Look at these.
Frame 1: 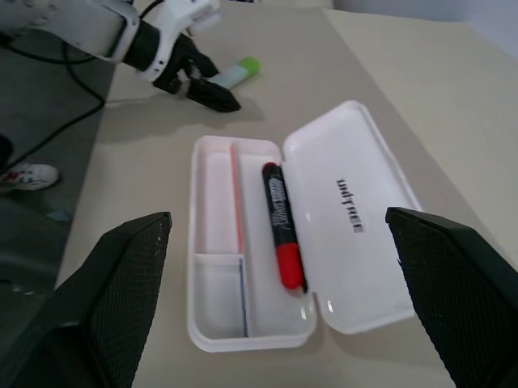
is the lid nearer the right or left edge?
Right

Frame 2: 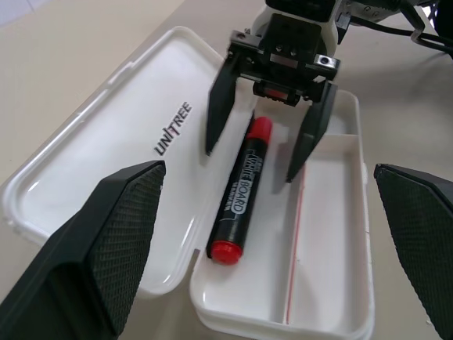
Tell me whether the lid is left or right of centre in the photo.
Left

